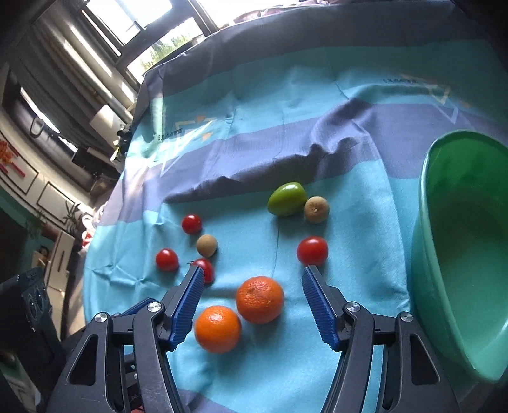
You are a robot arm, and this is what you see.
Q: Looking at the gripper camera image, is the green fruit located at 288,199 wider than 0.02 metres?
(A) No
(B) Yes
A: B
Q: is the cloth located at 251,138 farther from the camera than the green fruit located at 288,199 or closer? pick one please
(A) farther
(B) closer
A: A
